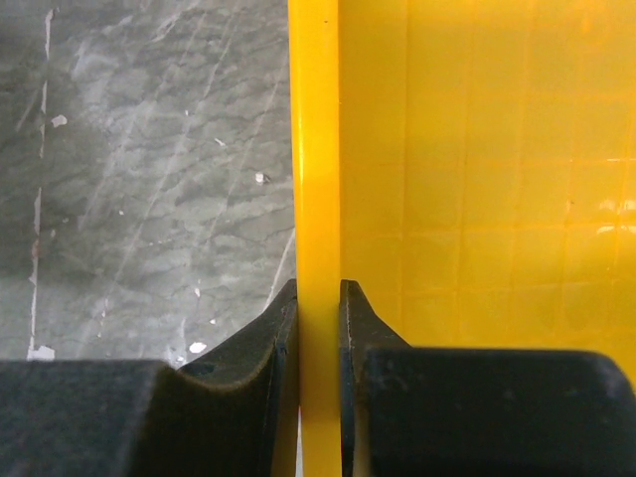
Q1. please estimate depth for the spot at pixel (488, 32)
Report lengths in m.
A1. roughly 0.161 meters

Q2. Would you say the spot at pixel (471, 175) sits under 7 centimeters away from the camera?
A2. no

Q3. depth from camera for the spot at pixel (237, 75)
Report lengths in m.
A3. roughly 0.240 meters

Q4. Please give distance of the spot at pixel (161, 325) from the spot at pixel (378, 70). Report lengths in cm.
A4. roughly 16.5 centimeters

